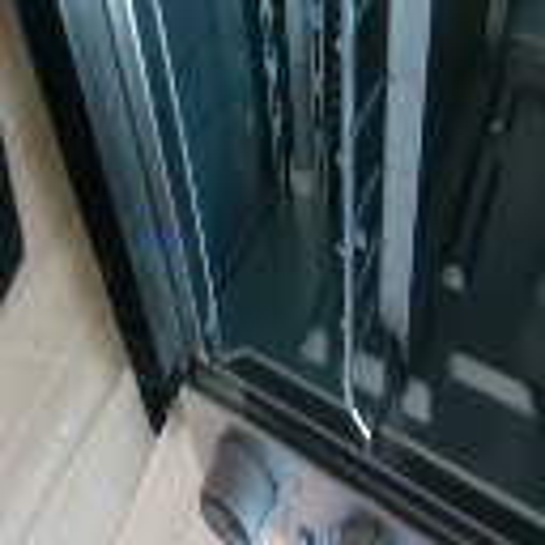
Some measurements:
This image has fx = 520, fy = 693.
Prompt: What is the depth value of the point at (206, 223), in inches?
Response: 9.3

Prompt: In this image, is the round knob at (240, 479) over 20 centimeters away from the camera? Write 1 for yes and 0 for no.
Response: 1

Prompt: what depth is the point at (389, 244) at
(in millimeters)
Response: 182

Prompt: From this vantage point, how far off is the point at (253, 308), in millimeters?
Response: 247

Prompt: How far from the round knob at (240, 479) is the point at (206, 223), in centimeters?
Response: 8.7

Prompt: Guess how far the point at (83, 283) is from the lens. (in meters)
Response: 0.201

